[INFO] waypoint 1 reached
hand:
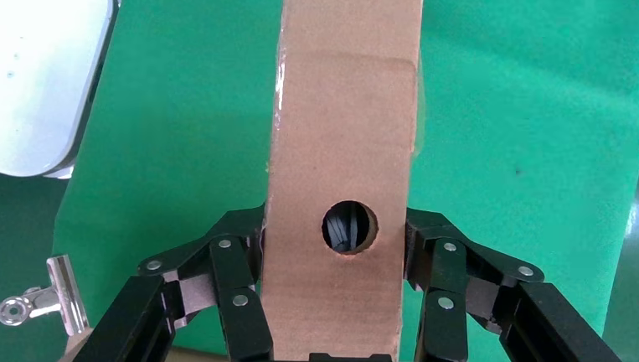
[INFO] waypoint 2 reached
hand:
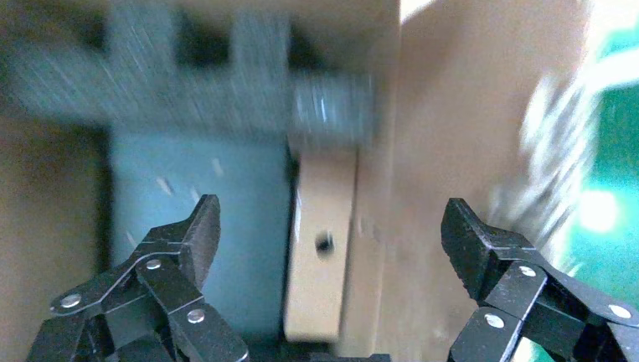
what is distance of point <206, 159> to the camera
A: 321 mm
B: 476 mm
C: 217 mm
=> A: 321 mm
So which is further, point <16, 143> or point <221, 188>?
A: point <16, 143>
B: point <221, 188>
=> B: point <221, 188>
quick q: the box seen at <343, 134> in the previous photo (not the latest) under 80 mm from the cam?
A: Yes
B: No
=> B: No
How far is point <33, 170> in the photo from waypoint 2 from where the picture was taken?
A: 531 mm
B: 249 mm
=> B: 249 mm
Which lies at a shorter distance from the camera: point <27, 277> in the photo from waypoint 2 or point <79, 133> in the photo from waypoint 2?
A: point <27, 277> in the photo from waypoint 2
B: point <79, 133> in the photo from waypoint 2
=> A: point <27, 277> in the photo from waypoint 2
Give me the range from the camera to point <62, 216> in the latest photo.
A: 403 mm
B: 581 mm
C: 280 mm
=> C: 280 mm
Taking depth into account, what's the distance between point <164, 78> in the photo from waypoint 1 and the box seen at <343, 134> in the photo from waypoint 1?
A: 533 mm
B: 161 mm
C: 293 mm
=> C: 293 mm
